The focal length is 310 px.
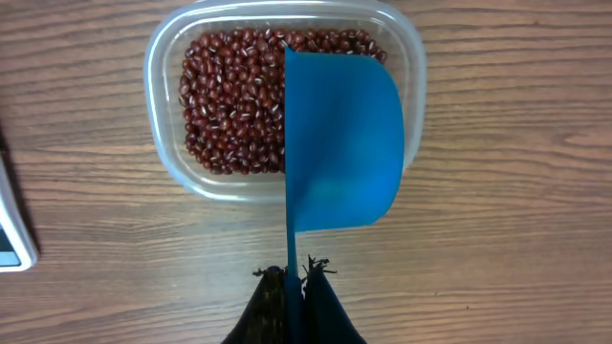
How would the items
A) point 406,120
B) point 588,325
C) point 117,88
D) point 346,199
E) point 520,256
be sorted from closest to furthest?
point 346,199, point 406,120, point 117,88, point 520,256, point 588,325

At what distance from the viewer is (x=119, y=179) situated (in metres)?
0.261

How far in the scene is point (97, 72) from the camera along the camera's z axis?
0.232 meters

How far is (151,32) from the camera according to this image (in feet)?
0.738

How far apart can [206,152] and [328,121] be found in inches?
4.49

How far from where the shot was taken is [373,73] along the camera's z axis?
0.394 ft

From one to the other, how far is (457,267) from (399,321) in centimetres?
8.6

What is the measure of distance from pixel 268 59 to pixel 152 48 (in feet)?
0.210

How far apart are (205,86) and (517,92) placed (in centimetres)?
24.8

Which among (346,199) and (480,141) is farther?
(480,141)

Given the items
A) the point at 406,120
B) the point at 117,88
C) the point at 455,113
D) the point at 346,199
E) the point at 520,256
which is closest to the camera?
the point at 346,199

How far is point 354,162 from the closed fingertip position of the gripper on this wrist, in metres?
0.046

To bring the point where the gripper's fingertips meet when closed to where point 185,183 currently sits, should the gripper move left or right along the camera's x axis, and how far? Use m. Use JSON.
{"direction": "left", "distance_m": 0.072}

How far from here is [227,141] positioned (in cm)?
19.8

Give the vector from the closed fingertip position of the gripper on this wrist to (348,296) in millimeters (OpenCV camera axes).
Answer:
(46, 95, 223)

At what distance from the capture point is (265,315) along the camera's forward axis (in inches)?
2.49

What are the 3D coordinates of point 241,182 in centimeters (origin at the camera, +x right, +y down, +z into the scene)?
(-4.0, 0.8, 19.9)

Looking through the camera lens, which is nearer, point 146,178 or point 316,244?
point 146,178

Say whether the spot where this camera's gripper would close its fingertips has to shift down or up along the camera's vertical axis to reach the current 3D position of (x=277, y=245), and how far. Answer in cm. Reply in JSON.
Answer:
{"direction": "down", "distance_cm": 3.5}

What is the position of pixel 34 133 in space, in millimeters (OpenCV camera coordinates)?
(-214, -30, 244)

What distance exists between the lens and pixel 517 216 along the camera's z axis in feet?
0.974

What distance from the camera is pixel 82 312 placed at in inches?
12.01

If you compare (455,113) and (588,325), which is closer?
(455,113)

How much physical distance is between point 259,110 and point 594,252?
0.370 meters

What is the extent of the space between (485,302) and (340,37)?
31.6cm

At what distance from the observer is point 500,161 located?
27.6cm

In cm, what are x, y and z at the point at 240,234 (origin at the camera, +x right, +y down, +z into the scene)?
(-5.8, 5.9, 28.6)
